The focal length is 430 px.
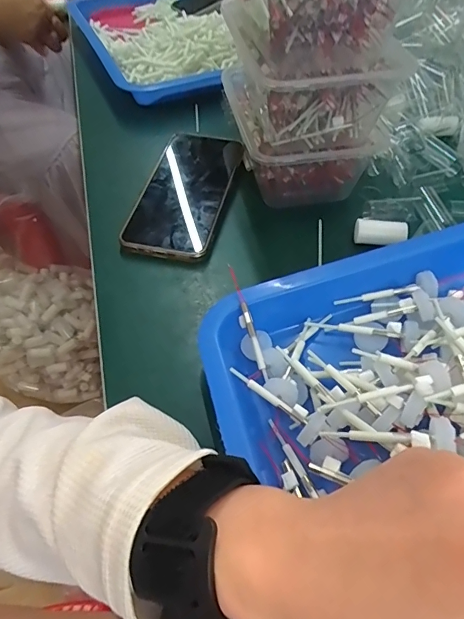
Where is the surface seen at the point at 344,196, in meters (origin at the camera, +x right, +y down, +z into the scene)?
(0.108, -0.108, 0.415)

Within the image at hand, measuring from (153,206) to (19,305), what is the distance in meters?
0.63

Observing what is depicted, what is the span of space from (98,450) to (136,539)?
0.170ft

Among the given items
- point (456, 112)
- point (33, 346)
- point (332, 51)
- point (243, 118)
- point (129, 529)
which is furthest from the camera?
point (33, 346)

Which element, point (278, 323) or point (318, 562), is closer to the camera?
point (318, 562)

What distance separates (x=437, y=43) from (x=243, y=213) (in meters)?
0.30

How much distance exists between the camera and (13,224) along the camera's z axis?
28.85 inches

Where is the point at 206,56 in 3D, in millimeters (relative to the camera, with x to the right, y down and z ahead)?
(-32, -318, 544)

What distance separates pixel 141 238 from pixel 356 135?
19.6 cm

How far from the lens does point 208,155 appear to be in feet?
1.42

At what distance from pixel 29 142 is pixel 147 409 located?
2.279 feet

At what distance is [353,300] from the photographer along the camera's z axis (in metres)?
0.30

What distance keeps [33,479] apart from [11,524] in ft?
0.09

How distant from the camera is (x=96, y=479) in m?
0.19

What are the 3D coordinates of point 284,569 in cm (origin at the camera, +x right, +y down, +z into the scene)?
(1.7, 8.6, 14.2)

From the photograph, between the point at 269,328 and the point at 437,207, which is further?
the point at 437,207

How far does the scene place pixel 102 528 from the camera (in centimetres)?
17.0

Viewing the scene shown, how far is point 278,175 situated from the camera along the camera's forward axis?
0.42 metres

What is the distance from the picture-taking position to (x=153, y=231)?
370mm

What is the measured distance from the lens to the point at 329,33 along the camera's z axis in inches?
12.73

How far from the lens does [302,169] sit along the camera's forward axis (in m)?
0.42

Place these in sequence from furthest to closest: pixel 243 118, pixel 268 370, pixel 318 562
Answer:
pixel 243 118
pixel 268 370
pixel 318 562

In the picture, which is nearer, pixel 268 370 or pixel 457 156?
pixel 268 370
